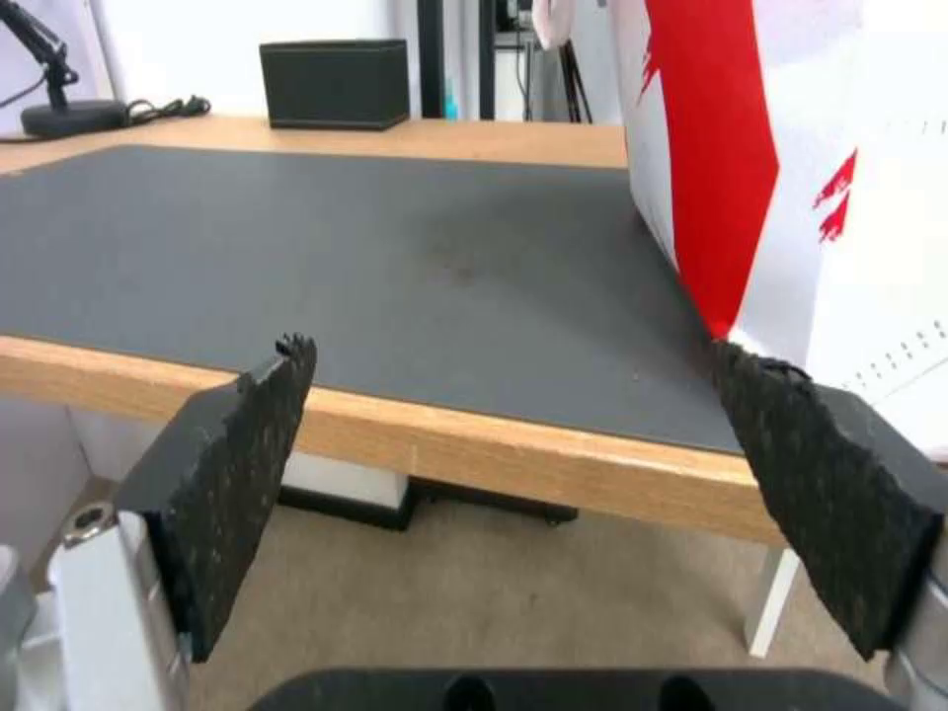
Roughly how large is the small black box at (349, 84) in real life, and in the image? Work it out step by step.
Physical size ~ 22.3 cm
Edge pixels: (265, 87), (407, 83)
Size in pixels = sqrt((407 - 265)**2 + (87 - 83)**2) = 142 px
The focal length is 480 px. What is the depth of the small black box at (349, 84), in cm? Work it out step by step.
Distance from the camera = focal length * physical size / size in pixels = 480 * 22.3 / 142 = 75.4 cm
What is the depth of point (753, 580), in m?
1.103
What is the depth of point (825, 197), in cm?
17.2
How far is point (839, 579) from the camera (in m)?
0.087
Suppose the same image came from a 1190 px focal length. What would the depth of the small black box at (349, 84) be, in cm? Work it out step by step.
Distance from the camera = focal length * physical size / size in pixels = 1190 * 22.3 / 142 = 186.9 cm
